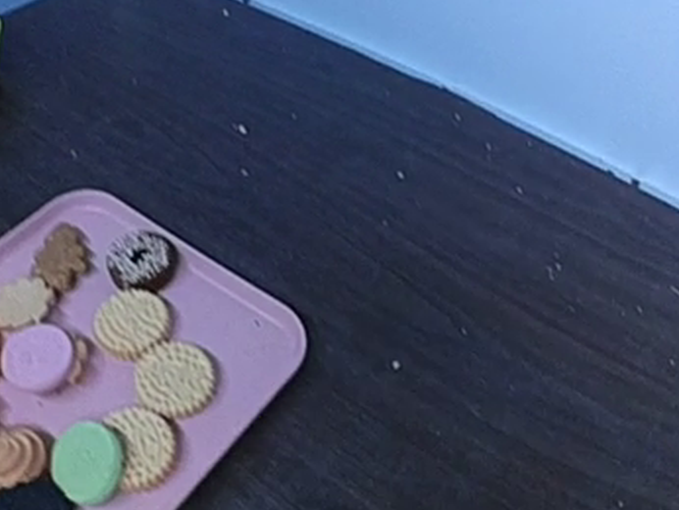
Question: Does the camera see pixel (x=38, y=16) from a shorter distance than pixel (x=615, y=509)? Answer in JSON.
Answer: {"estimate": false}

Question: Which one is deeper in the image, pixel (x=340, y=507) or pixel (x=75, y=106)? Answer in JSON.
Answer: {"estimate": "pixel (x=75, y=106)"}

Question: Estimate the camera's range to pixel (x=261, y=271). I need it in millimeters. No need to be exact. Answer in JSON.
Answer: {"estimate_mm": 445}

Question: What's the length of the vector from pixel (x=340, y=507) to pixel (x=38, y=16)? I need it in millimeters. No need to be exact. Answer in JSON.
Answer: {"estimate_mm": 610}

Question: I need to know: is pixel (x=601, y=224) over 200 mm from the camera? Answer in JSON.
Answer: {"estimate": true}

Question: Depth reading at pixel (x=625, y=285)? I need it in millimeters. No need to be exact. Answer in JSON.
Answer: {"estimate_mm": 465}

